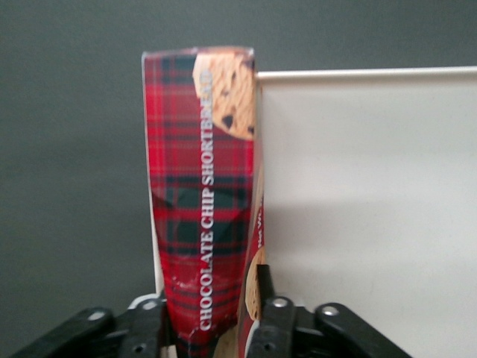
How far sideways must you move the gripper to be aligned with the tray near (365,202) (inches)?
Looks like 3.7 inches right.

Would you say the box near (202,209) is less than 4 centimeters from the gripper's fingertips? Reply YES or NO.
NO.

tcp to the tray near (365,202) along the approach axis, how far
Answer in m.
Estimated 0.031 meters.

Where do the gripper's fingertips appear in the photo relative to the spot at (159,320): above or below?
The gripper's fingertips appear above the spot at (159,320) in the photo.

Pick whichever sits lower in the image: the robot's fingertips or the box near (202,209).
The robot's fingertips are lower in the image.

